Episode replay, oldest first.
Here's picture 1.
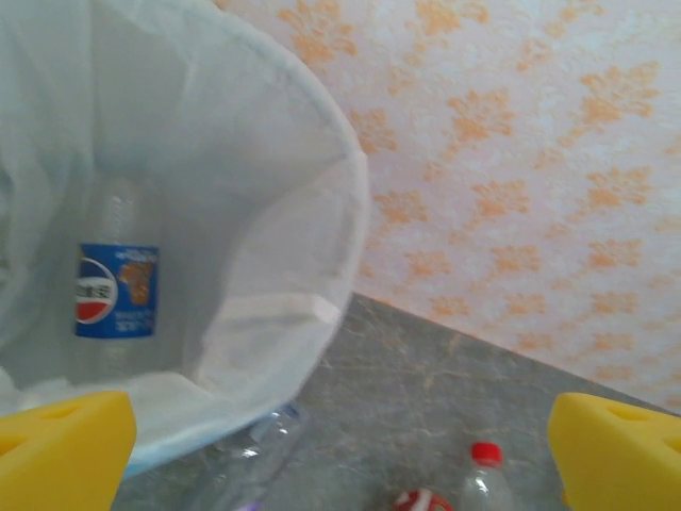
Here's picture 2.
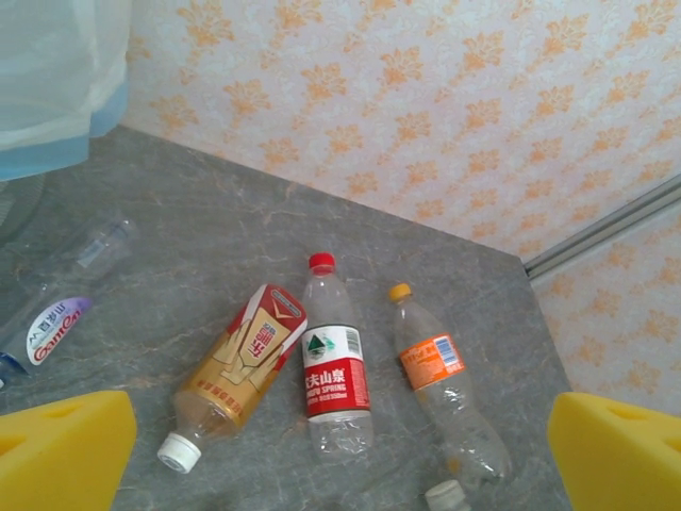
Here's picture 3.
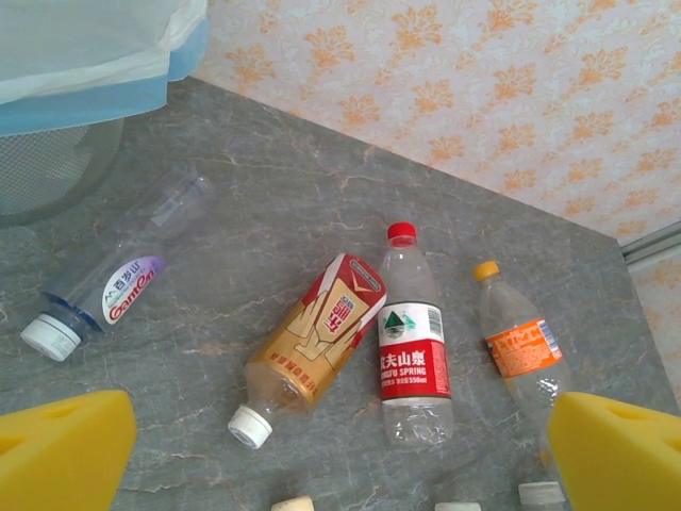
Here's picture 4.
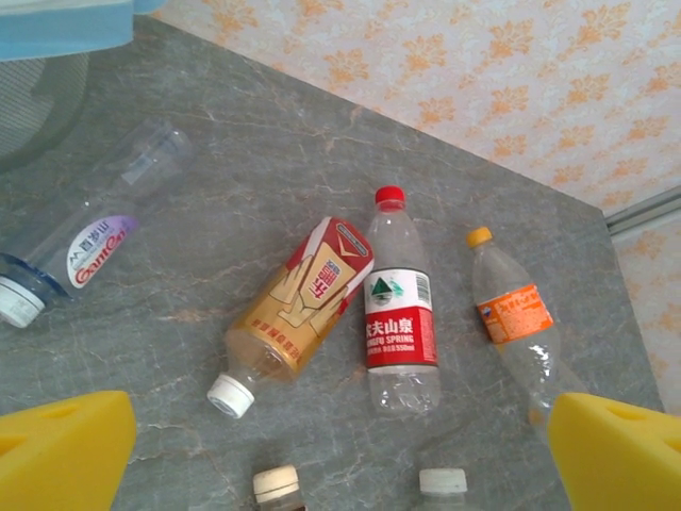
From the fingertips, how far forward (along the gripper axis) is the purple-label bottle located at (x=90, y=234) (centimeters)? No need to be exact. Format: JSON {"value_cm": 18}
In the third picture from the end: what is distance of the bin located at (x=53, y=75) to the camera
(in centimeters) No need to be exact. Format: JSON {"value_cm": 21}
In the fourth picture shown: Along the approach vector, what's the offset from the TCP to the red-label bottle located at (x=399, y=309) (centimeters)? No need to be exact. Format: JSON {"value_cm": 25}
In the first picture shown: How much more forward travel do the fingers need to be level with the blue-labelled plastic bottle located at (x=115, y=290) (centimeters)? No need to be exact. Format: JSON {"value_cm": 22}
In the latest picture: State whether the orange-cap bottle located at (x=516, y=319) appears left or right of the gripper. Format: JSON {"value": "right"}
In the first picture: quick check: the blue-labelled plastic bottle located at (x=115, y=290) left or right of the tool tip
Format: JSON {"value": "left"}
